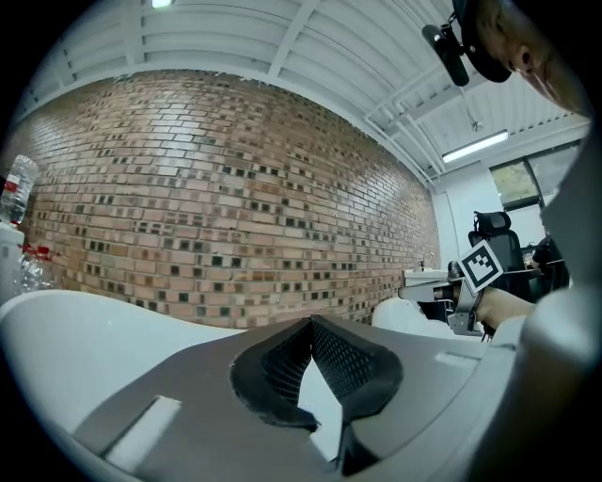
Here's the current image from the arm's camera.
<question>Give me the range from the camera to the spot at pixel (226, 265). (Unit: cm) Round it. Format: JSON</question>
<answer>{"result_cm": 61}</answer>
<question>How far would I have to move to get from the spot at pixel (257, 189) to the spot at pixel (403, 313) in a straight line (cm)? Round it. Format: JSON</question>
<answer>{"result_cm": 125}</answer>
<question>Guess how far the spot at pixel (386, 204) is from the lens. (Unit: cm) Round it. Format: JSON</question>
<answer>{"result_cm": 127}</answer>
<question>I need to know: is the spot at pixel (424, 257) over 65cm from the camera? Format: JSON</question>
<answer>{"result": true}</answer>
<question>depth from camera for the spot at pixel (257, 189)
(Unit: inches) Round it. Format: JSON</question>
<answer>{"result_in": 28}</answer>
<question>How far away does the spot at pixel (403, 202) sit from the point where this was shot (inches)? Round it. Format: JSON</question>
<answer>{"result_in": 59}</answer>
